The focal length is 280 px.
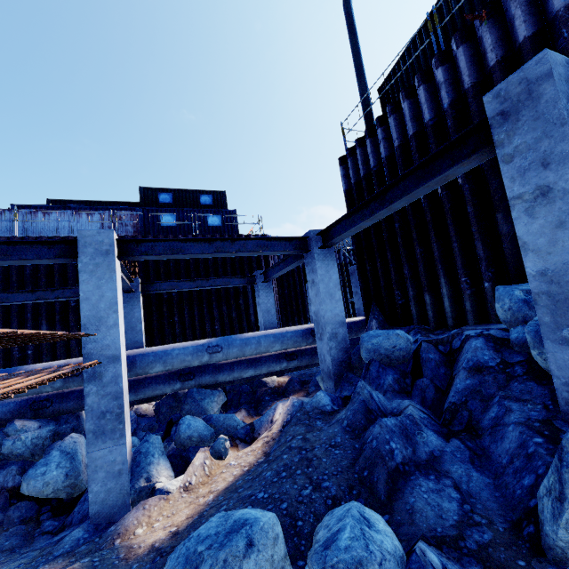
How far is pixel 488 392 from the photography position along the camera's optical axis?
12.3 feet

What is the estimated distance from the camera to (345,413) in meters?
4.51

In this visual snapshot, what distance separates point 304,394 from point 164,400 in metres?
4.27

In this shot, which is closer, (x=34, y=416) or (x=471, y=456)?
(x=471, y=456)

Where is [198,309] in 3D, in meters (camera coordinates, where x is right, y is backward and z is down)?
(-4.62, -15.34, 1.37)

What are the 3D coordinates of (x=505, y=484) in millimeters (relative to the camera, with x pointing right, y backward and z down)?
(2076, -2674, 1884)

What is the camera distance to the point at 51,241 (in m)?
5.35

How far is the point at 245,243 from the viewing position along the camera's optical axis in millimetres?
6887

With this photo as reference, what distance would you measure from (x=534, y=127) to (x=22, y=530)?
31.3ft

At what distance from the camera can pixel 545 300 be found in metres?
2.89

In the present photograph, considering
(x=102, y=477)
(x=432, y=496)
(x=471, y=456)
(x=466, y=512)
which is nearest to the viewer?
(x=466, y=512)

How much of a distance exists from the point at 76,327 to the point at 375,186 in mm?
14139

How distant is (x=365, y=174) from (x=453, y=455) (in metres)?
7.87

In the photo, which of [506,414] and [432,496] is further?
[506,414]

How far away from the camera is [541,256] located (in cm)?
289

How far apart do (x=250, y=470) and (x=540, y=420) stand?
12.9ft

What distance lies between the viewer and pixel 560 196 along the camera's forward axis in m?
2.72

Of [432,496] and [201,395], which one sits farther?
[201,395]

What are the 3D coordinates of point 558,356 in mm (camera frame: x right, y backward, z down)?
(2721, -2822, 719)

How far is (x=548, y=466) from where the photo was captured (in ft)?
7.88

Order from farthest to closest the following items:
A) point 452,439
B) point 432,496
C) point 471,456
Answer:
point 452,439
point 471,456
point 432,496

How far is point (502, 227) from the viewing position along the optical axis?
17.7 ft

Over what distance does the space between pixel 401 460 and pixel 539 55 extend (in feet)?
14.4
